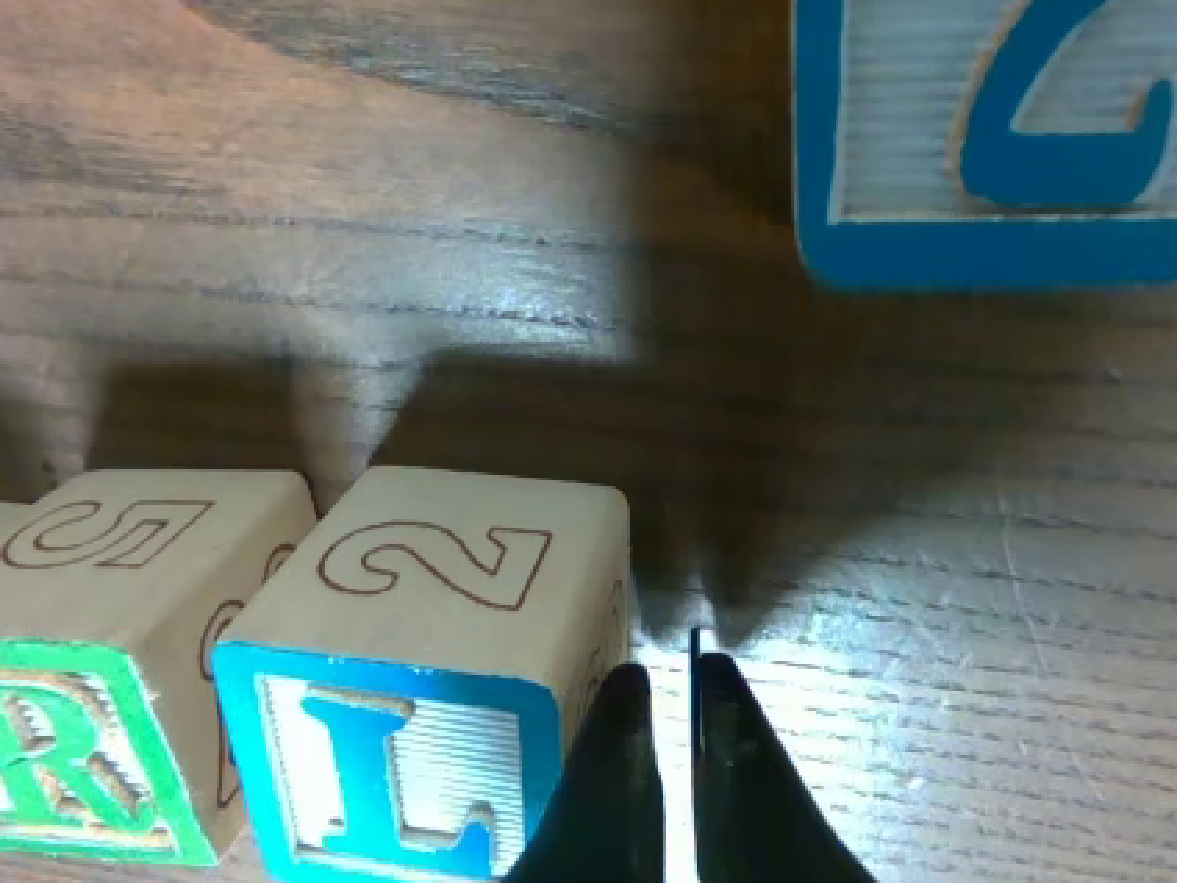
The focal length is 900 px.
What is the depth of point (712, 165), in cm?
8.0
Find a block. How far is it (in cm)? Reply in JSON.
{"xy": [40, 667], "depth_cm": 7.7}
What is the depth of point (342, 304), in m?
0.09
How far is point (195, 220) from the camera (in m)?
0.09
